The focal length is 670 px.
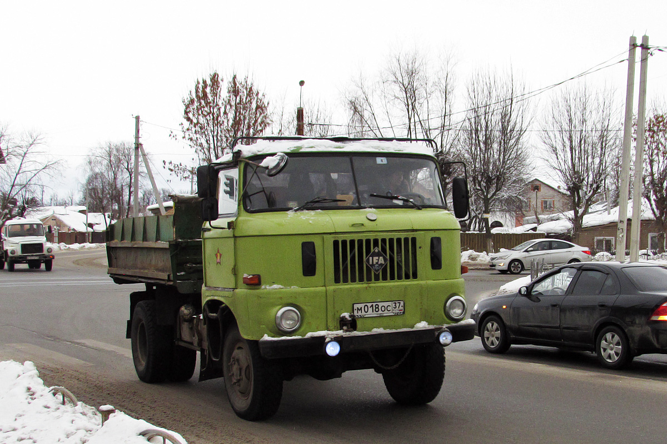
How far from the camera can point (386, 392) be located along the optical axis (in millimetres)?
7211

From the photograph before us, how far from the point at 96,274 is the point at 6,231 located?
6.84 metres

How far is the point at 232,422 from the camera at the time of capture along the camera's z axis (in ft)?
19.0

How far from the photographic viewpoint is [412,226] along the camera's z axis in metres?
5.64

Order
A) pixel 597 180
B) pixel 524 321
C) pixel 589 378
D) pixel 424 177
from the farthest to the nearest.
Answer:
pixel 597 180
pixel 524 321
pixel 589 378
pixel 424 177

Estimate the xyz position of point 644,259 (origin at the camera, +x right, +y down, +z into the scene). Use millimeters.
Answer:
(15810, 1907, 33844)

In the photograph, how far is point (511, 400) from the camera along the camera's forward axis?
655cm

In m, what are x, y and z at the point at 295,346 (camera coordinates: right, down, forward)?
(-0.30, 0.97, 5.20)

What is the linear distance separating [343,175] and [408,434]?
2241 millimetres

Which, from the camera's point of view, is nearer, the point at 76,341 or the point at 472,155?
the point at 76,341

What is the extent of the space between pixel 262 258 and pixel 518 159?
35844 millimetres

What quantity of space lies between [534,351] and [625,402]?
423cm

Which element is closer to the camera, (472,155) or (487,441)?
(487,441)

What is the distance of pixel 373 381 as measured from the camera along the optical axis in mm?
7969

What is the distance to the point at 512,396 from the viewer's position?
266 inches

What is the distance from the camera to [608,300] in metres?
8.59

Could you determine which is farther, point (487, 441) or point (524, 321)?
point (524, 321)

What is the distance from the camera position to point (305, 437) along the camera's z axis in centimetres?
530

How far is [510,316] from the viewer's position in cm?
1008

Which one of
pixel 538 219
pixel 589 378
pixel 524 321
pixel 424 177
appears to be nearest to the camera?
pixel 424 177

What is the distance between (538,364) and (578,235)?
35288 mm

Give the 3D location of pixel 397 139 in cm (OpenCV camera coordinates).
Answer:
(61, -79, 636)

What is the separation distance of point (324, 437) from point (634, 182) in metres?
16.1
